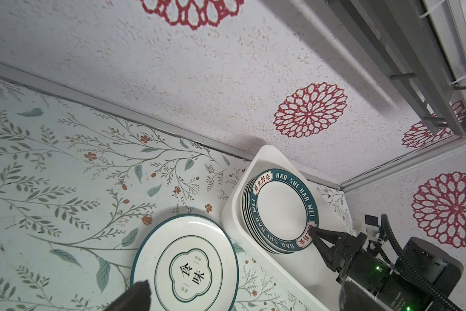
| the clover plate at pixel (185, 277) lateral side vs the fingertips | Left |
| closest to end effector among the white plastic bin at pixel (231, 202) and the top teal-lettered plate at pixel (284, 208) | The white plastic bin |
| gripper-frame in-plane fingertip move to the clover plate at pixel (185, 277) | 0.100 metres left, 0.194 metres down |
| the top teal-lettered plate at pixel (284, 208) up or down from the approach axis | Down |
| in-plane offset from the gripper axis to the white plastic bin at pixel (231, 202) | 0.028 metres left, 0.114 metres down |
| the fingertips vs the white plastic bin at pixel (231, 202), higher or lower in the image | Lower |
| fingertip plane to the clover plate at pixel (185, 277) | 0.160 metres |
